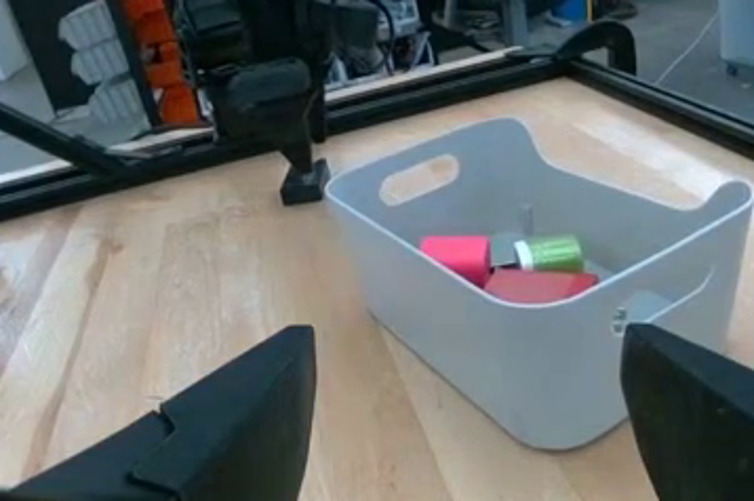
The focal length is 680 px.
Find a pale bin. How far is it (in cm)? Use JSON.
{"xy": [649, 293], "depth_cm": 26.8}
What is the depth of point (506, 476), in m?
0.284
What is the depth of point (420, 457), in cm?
30.3
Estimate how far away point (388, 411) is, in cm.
33.4
